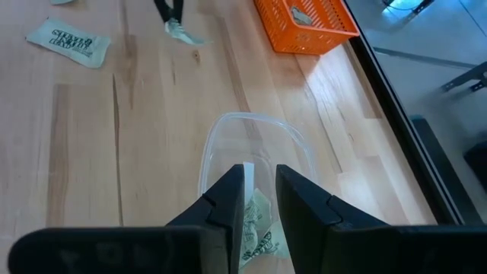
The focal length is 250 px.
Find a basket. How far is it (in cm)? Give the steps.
Pixel: (294, 38)
Opposite edges: (265, 27), (357, 27)
Apparent size = 357 − 265 = 92 px
True size ≈ 12.1 cm
Depth = focal length × true size ÷ apparent size = 250 × 12.1 ÷ 92 = 32.9 cm
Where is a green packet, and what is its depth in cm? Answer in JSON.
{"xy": [78, 45], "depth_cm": 22.1}
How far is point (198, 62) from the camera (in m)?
0.270
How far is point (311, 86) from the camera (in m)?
0.328
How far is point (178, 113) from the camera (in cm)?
23.5
